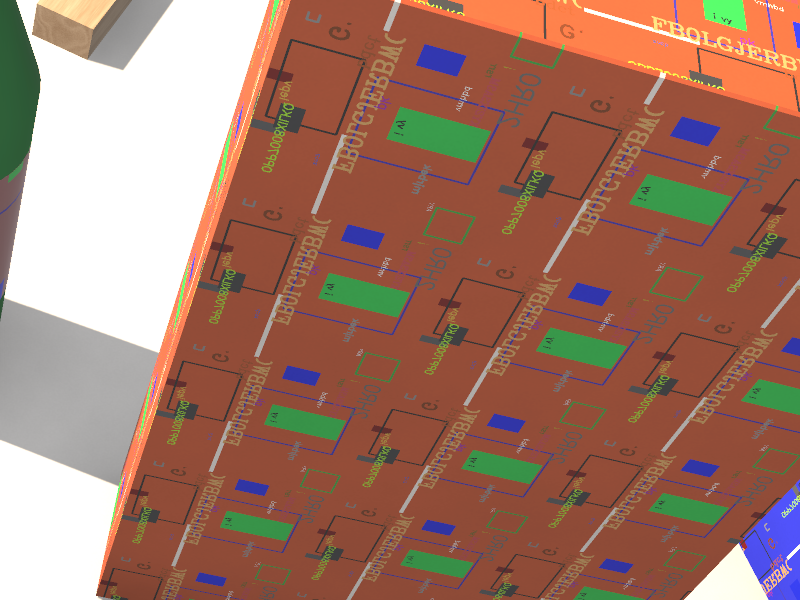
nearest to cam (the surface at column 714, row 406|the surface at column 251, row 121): The surface at column 251, row 121.
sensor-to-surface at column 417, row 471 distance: 45.2 cm.
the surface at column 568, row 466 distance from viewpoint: 44.6 cm.
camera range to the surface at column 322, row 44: 32.7 cm.
